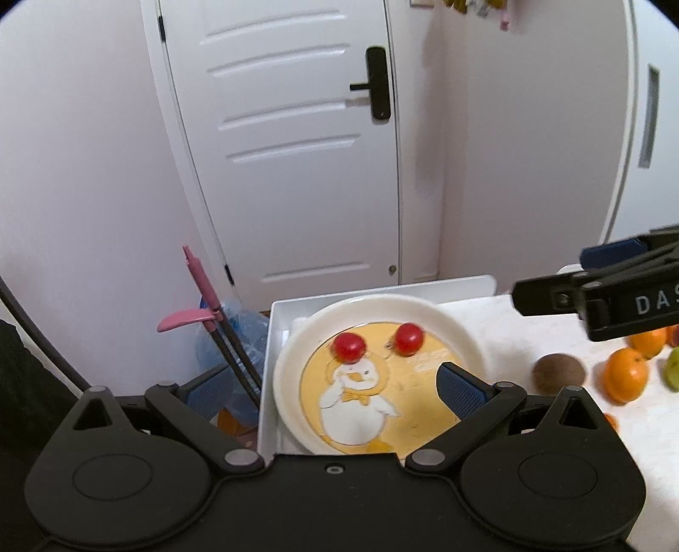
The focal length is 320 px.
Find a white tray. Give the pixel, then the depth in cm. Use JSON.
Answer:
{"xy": [276, 309], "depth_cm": 34.7}

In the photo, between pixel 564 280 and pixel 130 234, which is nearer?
pixel 564 280

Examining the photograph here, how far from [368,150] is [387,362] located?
952mm

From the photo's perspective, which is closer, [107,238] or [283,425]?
[283,425]

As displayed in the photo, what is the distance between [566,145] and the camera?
0.441 metres

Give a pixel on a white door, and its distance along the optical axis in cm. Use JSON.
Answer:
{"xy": [288, 161], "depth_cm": 106.5}

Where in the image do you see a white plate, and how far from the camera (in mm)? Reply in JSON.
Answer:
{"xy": [293, 352], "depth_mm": 304}

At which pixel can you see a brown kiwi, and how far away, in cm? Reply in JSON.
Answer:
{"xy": [557, 373], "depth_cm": 24.1}

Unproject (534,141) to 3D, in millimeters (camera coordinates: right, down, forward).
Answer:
(441, -337, 539)

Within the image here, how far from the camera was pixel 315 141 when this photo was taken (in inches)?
40.36

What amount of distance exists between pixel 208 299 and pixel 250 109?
0.802 metres

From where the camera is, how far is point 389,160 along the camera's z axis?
1087mm

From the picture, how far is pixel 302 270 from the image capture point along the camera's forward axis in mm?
1380

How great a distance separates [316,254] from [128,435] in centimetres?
128.9

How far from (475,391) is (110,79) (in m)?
1.012

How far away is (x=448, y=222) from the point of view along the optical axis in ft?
3.927

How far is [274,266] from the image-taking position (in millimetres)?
1349

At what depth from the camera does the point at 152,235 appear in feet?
2.771

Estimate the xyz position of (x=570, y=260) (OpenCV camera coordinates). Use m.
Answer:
(0.479, -0.068, 0.516)

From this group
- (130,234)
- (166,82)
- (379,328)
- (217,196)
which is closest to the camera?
(379,328)

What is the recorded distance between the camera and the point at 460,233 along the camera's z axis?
1.110 meters
